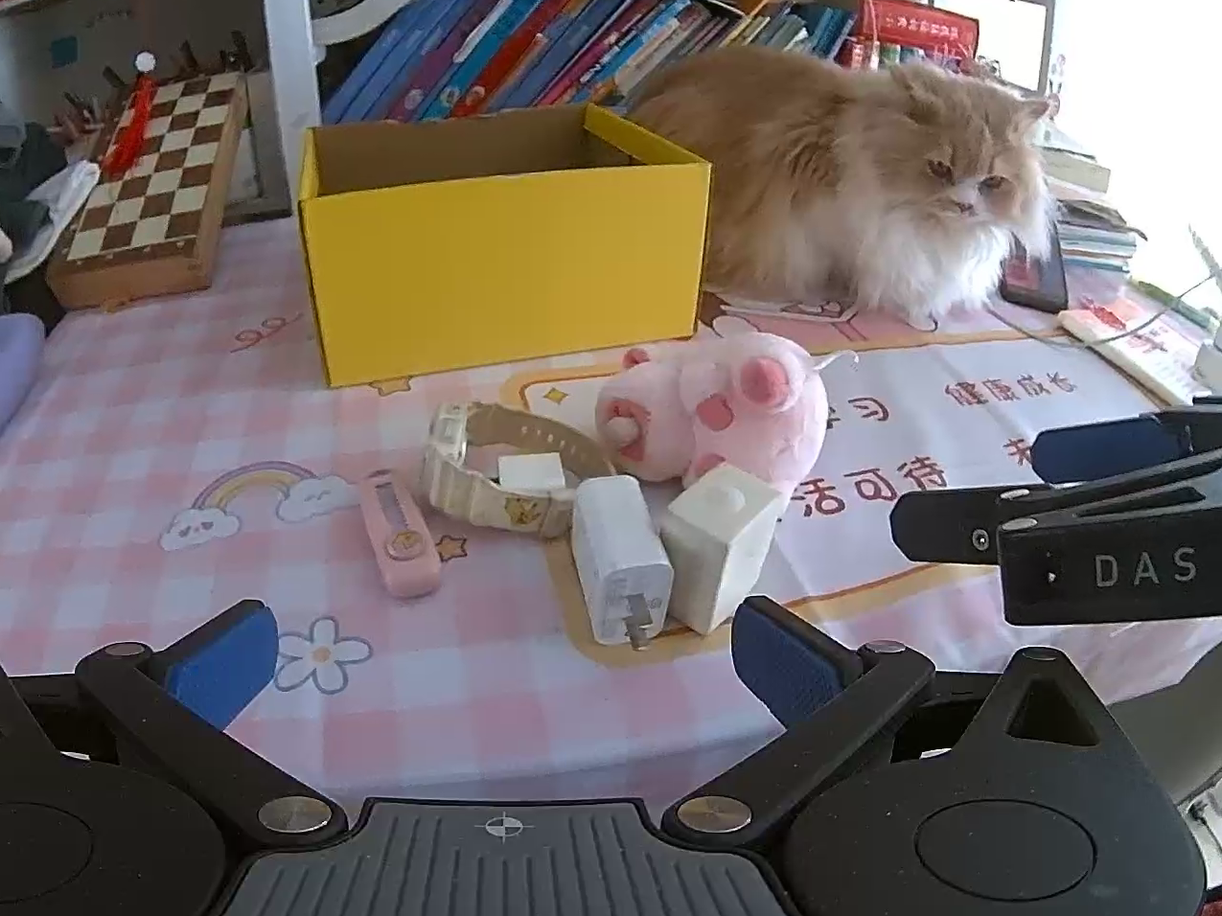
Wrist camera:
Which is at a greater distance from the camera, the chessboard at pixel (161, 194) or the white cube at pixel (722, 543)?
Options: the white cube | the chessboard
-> the chessboard
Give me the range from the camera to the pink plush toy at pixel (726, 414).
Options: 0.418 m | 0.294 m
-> 0.294 m
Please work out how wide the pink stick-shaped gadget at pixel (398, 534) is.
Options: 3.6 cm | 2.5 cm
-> 2.5 cm
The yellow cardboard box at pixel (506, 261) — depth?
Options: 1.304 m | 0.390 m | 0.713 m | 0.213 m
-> 0.390 m
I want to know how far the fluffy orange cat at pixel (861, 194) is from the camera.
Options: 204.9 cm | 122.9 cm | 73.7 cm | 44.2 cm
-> 44.2 cm
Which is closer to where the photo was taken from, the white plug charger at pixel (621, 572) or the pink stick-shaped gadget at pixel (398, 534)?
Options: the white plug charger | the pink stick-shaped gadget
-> the white plug charger
